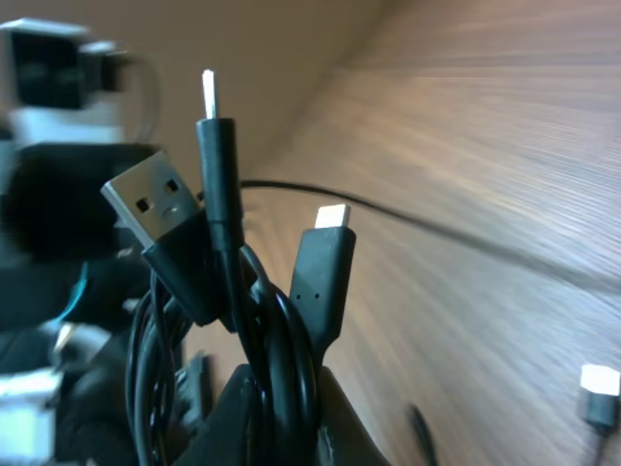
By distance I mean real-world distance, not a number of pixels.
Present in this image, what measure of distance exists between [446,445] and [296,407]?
0.746ft

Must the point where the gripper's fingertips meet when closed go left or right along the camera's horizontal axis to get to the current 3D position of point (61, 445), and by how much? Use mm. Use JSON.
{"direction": "left", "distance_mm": 196}

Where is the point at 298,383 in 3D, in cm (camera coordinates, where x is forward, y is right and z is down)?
(8.6, -0.3, 3.1)

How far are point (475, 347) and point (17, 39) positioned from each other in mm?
327

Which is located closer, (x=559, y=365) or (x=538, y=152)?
(x=559, y=365)

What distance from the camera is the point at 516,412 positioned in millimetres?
249

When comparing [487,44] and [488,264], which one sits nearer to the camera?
[488,264]

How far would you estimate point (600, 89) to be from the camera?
0.331 meters

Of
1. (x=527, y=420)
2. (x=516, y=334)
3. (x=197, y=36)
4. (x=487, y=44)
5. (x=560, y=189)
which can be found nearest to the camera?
(x=527, y=420)

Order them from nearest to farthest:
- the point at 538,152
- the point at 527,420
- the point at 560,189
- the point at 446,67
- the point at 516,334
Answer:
1. the point at 527,420
2. the point at 516,334
3. the point at 560,189
4. the point at 538,152
5. the point at 446,67

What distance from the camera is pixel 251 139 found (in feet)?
2.795

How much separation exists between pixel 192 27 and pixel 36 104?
62.3 cm

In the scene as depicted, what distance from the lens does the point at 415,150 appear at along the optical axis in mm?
470

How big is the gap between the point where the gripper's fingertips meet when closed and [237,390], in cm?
2.0

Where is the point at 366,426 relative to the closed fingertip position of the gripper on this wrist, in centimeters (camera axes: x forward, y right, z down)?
(22.4, 4.7, 11.1)

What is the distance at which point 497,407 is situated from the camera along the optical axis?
258mm

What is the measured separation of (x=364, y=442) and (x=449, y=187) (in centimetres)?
36.4

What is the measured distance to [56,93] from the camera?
218mm

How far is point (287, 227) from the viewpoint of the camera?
0.604m

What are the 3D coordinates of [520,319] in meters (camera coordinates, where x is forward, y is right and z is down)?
(0.278, 0.136, 0.056)

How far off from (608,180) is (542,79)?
5.58 inches

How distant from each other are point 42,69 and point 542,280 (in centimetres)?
32.3

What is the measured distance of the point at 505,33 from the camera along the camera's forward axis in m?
0.467

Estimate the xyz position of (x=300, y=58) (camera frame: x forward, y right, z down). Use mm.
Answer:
(817, -20, -340)

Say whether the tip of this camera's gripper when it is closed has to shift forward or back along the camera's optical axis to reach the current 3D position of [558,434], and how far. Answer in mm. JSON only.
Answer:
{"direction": "forward", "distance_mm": 133}

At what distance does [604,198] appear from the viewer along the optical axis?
0.281 metres

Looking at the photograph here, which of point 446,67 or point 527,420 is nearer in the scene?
point 527,420
